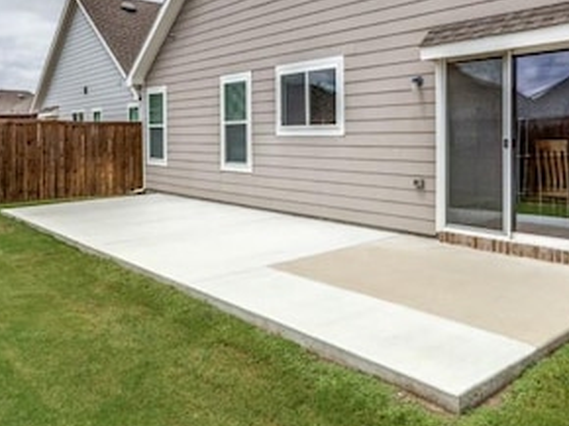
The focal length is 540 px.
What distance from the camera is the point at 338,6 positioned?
7.15 metres

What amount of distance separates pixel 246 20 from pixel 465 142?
4700mm

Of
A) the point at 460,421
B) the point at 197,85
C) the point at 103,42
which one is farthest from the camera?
the point at 103,42

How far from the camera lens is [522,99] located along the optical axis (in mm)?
5213

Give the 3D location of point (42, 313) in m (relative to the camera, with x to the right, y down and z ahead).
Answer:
(-1.97, 0.78, 4.72)

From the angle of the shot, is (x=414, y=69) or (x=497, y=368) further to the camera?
(x=414, y=69)

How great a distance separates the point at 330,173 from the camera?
7.64 meters

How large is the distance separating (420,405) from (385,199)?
4.21 m

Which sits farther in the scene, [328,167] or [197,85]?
[197,85]

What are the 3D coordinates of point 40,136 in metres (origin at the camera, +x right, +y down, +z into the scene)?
(-5.38, -1.78, 12.22)

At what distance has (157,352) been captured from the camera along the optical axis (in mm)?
3806

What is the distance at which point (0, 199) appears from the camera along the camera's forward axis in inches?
475

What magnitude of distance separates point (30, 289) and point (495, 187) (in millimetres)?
4698

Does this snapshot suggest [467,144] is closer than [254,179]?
Yes

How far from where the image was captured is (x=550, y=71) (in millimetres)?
4971

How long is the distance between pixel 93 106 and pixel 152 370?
16128 mm

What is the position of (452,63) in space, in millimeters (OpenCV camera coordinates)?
(1896, -1691, 5802)

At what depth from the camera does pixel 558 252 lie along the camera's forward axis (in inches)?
202

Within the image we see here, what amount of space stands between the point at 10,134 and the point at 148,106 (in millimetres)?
2956

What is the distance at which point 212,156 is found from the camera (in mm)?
10088

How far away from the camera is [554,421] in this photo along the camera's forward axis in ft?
8.90

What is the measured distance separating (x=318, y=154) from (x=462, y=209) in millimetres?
2482

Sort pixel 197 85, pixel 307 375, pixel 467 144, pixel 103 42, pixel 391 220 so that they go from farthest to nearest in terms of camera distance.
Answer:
1. pixel 103 42
2. pixel 197 85
3. pixel 391 220
4. pixel 467 144
5. pixel 307 375
